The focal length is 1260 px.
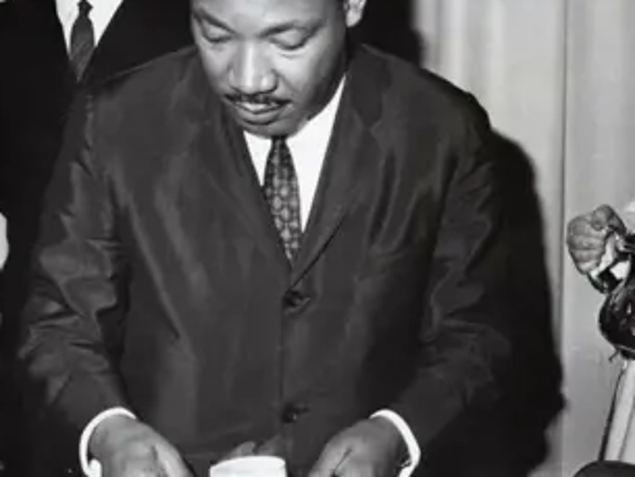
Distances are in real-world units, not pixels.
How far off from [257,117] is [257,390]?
0.42 m

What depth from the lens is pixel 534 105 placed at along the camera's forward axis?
318 centimetres

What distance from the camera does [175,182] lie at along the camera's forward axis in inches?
74.8

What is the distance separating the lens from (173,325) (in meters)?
1.92

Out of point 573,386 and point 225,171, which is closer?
point 225,171

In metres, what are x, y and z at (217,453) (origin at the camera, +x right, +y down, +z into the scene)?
(-0.15, 0.33, 1.95)

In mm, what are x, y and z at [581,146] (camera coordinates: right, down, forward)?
(673, -233, 3198)

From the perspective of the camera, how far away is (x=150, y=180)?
1903mm

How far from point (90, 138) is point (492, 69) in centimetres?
150

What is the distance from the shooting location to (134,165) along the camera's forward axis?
6.26 feet

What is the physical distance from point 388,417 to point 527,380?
146cm

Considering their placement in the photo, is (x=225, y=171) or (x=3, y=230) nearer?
(x=225, y=171)

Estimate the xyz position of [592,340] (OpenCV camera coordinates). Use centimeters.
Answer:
(72, 27, 327)

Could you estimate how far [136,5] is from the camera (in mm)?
3067

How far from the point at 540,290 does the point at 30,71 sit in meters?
1.41

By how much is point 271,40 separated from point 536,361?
175 centimetres

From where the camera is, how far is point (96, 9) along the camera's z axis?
10.1ft

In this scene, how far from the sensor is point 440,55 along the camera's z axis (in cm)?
317

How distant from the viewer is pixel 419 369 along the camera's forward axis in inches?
77.9

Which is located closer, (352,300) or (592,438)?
(352,300)

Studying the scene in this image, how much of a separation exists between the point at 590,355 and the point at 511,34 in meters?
0.86
